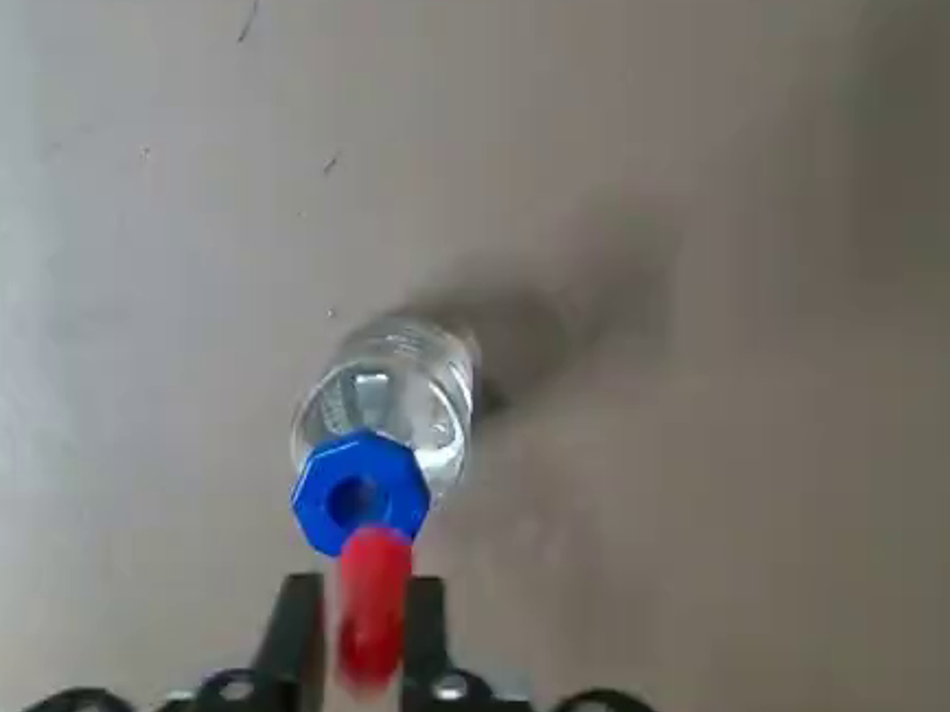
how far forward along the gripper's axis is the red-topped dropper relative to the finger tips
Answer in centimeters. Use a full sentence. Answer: The approach-axis offset between the TCP and the red-topped dropper is 1.1 centimetres.
